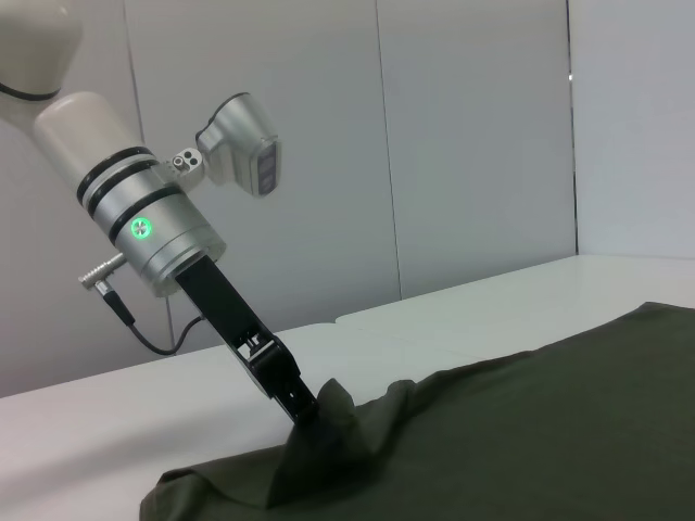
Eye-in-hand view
Q: Can you tell if the fabric at (338, 417) is more than 28 cm away from the camera? Return a boolean.
A: True
Q: If I'm looking through this camera, how far away is the spot at pixel (47, 189), in cm? Roughly is fine.
A: Approx. 88 cm
Q: Okay, the spot at pixel (191, 505) versus the spot at pixel (409, 198): which one's closer to the camera?
A: The spot at pixel (191, 505)
Q: What is the true 3D distance from the spot at pixel (396, 151) to the fabric at (338, 417), in cm? Roughly is fine.
A: Approx. 73 cm
Q: In this picture, how far from the camera is the spot at pixel (396, 151), in cm? Roughly is fine.
A: Approx. 113 cm
Q: Depth to the spot at pixel (304, 421), please. [cm] Roughly is fine.
A: Approx. 47 cm
Q: Any idea how far the spot at pixel (59, 389) is from the spot at pixel (191, 505), in cm? Roughly is fine.
A: Approx. 41 cm
Q: what is distance of the spot at pixel (370, 130) to the camera
[cm] Roughly is fine.
A: Approx. 111 cm
